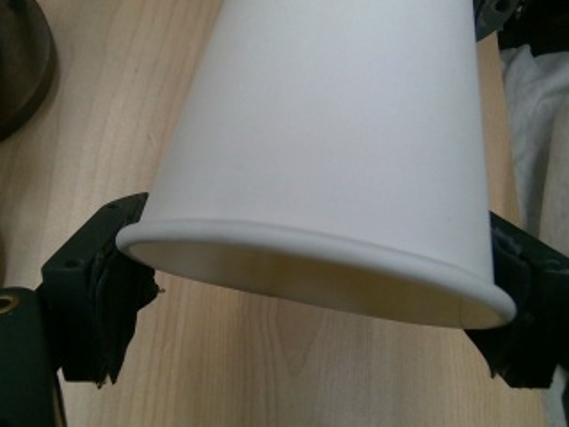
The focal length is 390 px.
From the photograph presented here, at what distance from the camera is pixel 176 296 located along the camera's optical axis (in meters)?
0.168

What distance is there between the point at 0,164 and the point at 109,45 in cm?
8.2

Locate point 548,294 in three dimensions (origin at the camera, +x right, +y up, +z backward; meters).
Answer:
(0.042, -0.013, -0.066)

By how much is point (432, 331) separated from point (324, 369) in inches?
2.34

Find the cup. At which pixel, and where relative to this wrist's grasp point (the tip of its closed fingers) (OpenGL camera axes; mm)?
(317,134), offset (6, 19, 59)

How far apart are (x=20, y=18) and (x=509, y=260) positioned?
0.728 feet

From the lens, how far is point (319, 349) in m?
0.178

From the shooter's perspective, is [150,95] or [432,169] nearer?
[432,169]

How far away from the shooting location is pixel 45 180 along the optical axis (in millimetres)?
167

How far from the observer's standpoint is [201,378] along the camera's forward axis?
161 mm

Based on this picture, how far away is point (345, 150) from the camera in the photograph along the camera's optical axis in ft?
0.179

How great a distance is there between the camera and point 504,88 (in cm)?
25.8

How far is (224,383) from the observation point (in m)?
0.163

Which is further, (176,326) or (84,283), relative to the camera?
(176,326)

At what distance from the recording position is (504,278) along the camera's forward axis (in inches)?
2.83

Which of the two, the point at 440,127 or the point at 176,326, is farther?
the point at 176,326

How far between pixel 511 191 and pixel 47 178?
24.8 cm

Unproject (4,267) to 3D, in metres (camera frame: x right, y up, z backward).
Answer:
(-0.119, -0.023, -0.152)
